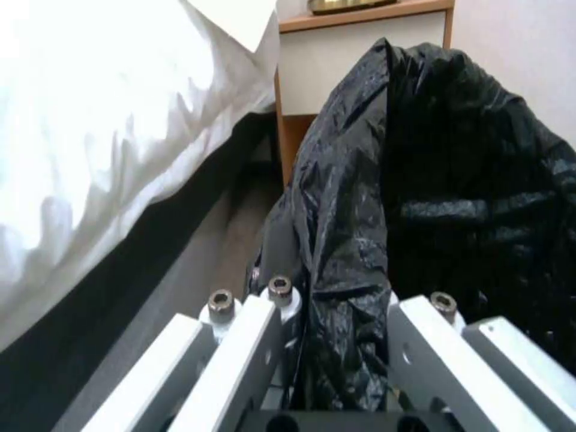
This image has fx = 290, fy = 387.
1. Could you check if point column 71, row 200 is closer to the camera than 13cm?
A. Yes
B. No
B
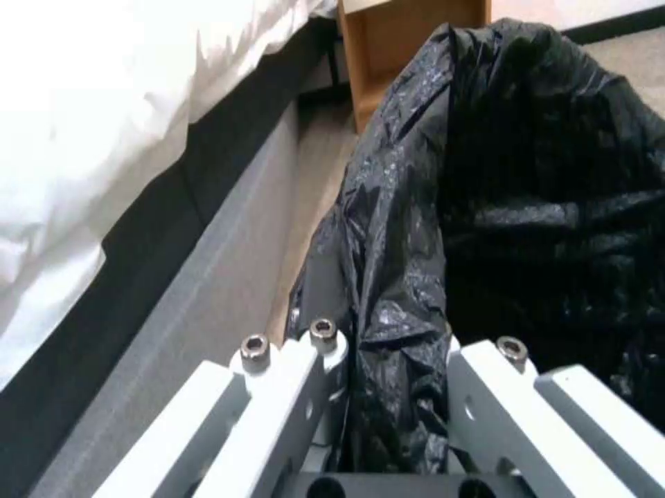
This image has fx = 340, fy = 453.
2. Could you check if point column 218, row 58 is closer to the camera than 88cm?
A. No
B. Yes
B
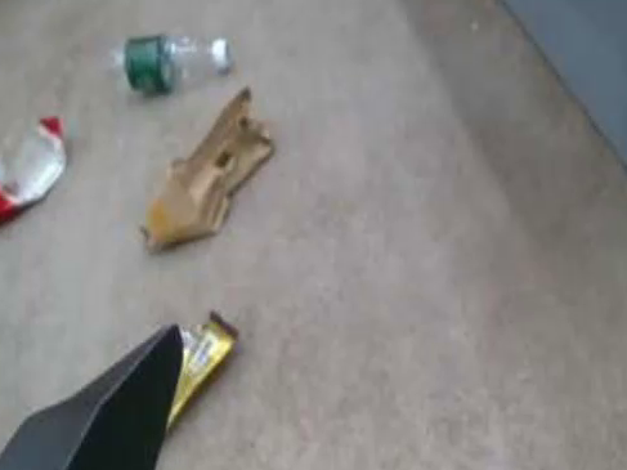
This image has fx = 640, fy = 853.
3. Could you check if point column 540, row 430 is closer to the camera than 70cm?
A. No
B. Yes
B
